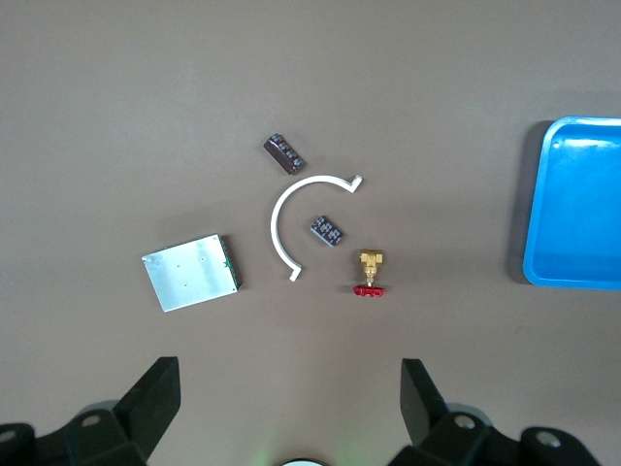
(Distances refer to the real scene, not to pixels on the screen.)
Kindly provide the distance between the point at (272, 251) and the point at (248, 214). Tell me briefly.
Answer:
The distance is about 2.9 inches.
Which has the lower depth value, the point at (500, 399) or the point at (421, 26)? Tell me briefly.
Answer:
The point at (421, 26) is in front.
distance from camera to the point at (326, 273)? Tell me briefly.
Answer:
About 25.0 inches.
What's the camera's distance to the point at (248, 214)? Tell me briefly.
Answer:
Close to 24.3 inches.
